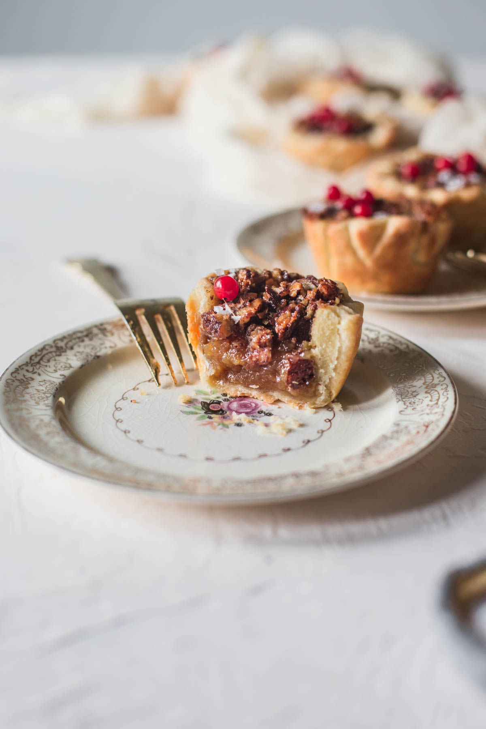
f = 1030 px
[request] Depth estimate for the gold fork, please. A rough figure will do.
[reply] Approx. 436 millimetres
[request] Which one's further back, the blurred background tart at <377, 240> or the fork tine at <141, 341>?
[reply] The blurred background tart
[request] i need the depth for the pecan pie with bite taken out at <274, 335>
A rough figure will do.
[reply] Approx. 398 millimetres
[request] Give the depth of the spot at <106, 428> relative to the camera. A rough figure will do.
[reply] Approx. 371 millimetres
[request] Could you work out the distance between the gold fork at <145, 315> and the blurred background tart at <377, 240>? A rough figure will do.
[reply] Approx. 121 millimetres
